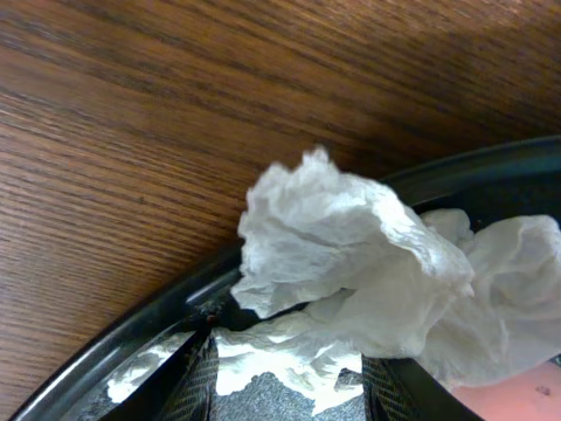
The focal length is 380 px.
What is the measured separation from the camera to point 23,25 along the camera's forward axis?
0.081 m

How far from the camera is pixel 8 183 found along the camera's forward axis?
3.54 inches

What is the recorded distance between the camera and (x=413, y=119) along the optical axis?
0.326 ft

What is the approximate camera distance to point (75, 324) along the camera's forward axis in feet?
0.340

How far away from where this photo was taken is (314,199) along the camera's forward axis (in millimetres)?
85

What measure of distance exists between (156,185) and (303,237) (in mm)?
39

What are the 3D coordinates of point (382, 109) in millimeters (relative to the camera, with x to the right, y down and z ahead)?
(26, -26, 97)

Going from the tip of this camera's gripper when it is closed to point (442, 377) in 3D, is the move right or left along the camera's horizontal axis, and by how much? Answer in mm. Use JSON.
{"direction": "right", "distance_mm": 35}

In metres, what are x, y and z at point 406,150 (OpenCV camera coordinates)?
(0.034, -0.016, 0.102)

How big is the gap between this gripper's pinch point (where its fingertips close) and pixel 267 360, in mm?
7

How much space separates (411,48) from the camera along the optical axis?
94 mm

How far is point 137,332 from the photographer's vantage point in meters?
0.098

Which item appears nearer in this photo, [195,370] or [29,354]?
[195,370]

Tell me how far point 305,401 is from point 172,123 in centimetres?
8.4

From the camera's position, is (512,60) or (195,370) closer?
(195,370)

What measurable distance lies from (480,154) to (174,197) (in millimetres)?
77

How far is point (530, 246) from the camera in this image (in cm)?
8.6

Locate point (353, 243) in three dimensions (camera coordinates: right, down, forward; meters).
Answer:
(0.017, 0.008, 0.087)

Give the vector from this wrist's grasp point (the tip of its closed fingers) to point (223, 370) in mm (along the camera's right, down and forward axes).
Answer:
(-17, 8, 4)

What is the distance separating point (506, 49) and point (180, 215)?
9.6 cm

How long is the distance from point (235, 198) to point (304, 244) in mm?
23

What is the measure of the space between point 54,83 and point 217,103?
3.6 cm

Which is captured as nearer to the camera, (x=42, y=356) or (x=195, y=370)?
(x=195, y=370)

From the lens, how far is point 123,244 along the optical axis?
3.88 inches
